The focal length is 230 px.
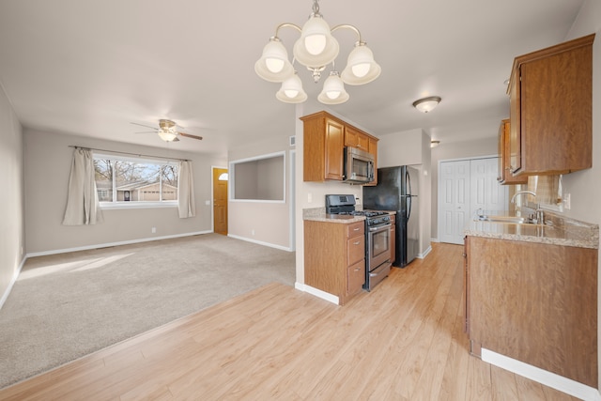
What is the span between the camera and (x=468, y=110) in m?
3.43

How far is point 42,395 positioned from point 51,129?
5.05 metres

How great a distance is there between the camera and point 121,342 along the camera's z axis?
1.94m

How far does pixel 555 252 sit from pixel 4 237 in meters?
5.33

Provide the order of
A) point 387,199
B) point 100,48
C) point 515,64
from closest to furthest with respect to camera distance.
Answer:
point 515,64 → point 100,48 → point 387,199

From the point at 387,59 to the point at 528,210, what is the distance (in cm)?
294

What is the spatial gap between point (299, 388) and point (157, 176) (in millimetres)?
6402

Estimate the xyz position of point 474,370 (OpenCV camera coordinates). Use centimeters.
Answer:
(122, 119, 161)

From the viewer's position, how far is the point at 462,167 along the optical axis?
545 centimetres

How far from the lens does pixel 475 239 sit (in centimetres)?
170

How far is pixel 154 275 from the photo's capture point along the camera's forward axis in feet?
11.6

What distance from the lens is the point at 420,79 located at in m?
2.51

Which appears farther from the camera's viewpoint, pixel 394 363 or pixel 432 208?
pixel 432 208

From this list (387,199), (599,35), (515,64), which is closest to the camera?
(599,35)

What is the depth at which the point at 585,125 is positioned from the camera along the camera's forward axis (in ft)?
4.57

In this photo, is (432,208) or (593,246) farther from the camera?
(432,208)

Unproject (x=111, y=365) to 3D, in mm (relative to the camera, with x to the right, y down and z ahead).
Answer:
(-1375, 1201, 1668)

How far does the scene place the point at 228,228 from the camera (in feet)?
22.0

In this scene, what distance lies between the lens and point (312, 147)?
9.30 feet

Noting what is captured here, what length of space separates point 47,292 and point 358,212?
13.9 ft

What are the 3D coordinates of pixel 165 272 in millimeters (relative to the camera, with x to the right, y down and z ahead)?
(-2139, 1148, 3645)

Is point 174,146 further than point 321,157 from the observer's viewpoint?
Yes

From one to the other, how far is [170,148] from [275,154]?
310cm
